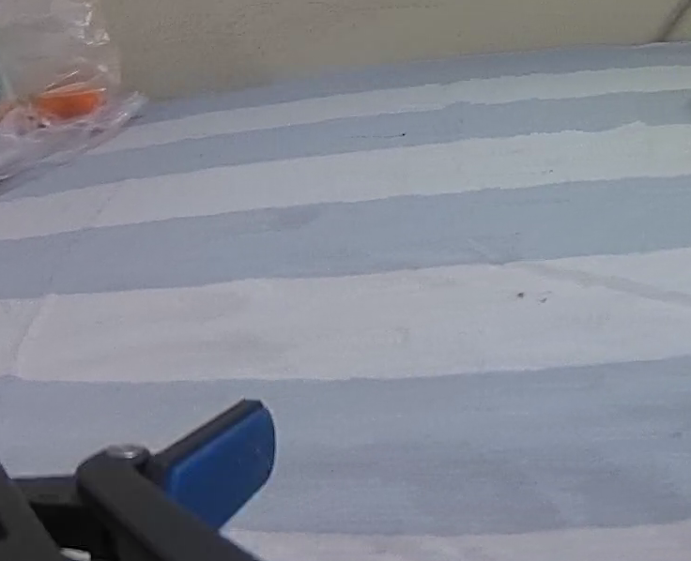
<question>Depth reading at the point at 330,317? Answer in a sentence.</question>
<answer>From the viewpoint of this photo, the point at 330,317 is 26.3 centimetres away.</answer>
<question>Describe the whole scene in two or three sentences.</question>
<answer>A cloth-like surface with wide blue-grey and white bands fills most of the view, with a plain beige surface behind it. A clear plastic bag with something orange in it sits at the top left. Part of a black gripper with a blue pad reaches in from the bottom left.</answer>
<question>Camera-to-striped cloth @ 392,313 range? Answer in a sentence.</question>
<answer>From where the picture was taken, the striped cloth @ 392,313 is about 25.7 centimetres away.</answer>
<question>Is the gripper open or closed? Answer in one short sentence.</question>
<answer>It can't be told for sure, because only one blue-padded finger is clearly in view.</answer>
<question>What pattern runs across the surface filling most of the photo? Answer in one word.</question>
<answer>Stripes</answer>
